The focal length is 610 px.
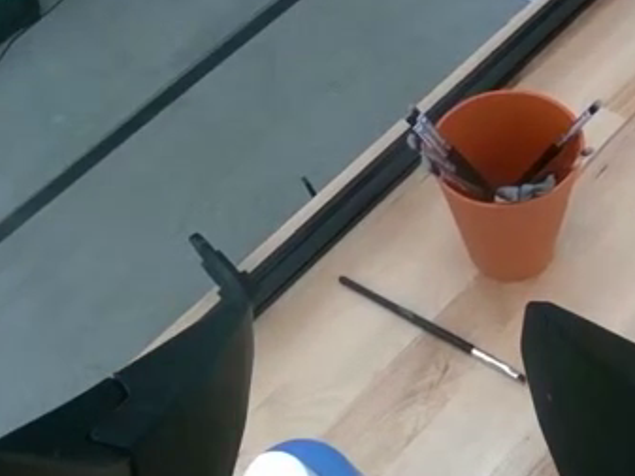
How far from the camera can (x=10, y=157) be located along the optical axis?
207.9cm

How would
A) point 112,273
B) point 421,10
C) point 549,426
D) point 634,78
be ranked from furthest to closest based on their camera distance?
point 421,10 > point 112,273 > point 634,78 > point 549,426

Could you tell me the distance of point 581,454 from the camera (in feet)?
0.284

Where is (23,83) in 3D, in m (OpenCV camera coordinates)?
(-1.097, -0.579, 2.299)

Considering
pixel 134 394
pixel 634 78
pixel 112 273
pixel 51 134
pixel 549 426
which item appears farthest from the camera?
pixel 51 134

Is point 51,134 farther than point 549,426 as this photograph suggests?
Yes

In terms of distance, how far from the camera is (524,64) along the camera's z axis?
0.490 metres

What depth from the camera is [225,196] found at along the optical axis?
1703mm

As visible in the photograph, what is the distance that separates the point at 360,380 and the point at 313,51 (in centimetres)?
168.4

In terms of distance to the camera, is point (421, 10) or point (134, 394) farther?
point (421, 10)

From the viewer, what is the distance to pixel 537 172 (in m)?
0.333

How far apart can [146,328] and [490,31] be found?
50.07 inches

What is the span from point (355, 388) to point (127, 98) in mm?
1897

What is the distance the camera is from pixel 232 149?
1.793 meters

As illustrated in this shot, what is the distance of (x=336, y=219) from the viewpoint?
45.2cm

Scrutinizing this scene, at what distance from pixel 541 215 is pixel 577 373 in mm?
246

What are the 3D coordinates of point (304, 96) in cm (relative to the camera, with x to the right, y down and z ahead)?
(-3.8, -42.5, 182.6)

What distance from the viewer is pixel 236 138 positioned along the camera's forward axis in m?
1.813

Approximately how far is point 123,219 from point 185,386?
70.22 inches

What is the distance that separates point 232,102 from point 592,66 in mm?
1544

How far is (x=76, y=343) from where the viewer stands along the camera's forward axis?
62.21 inches

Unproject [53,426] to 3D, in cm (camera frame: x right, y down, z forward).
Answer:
(-2.7, 1.9, 6.3)

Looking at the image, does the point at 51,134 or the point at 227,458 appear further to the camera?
the point at 51,134
